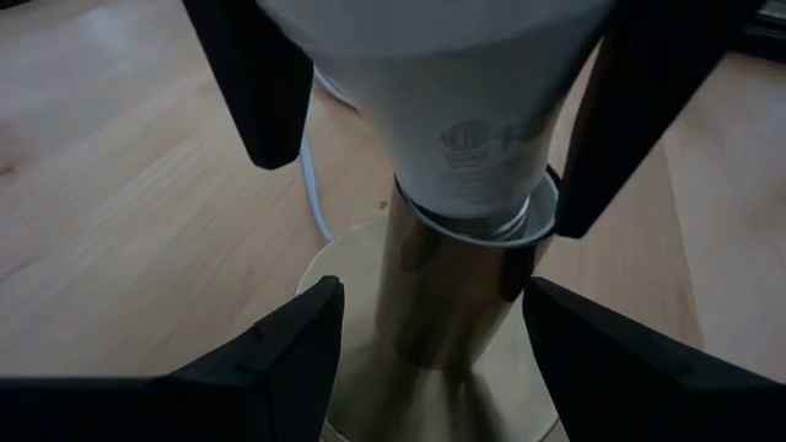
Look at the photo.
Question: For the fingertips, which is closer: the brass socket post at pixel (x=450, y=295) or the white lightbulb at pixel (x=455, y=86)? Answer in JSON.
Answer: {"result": "brass socket post"}

